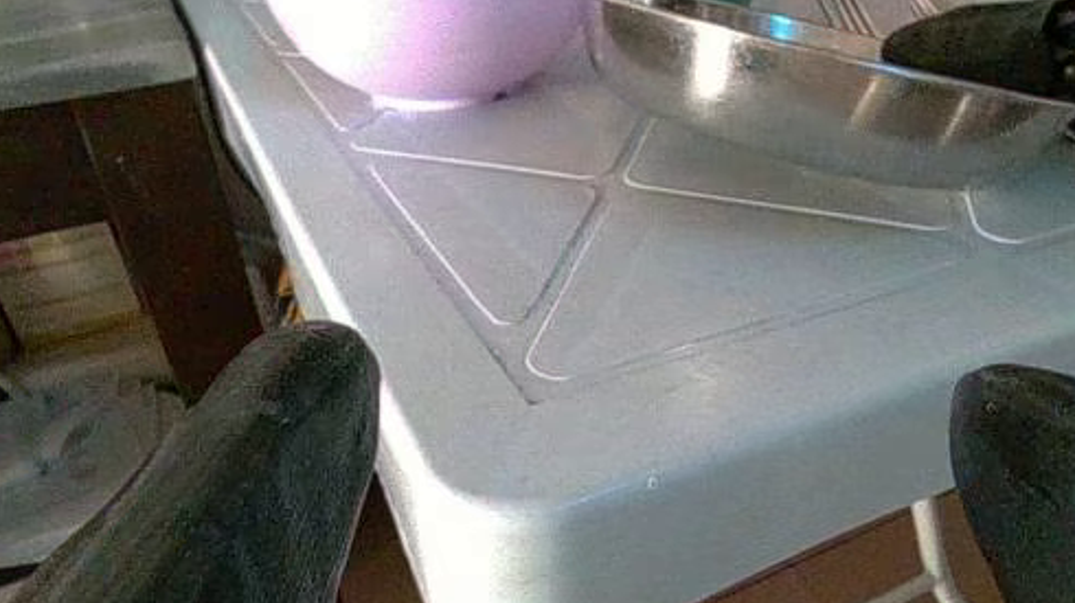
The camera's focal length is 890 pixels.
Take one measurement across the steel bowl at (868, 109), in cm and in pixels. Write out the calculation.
Actual size ≈ 12.7 cm
Edges: (586, 40), (1040, 151)
Size in pixels = √((1040 − 586)² + (151 − 40)²) = 467 px
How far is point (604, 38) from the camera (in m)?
0.250
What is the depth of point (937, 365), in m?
0.194
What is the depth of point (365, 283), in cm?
24.0
